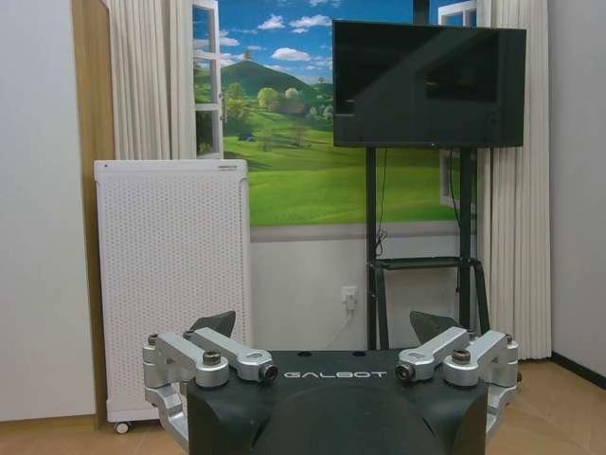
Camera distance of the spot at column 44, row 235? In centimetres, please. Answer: 138.4 centimetres from the camera.
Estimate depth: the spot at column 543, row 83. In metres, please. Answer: It's 1.918 metres away.
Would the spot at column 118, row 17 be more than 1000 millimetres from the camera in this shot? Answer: yes
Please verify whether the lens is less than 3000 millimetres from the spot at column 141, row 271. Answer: yes
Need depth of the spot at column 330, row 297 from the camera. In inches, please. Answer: Roughly 80.0 inches from the viewpoint.
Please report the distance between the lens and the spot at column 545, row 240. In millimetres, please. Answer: Looks like 1972 millimetres.
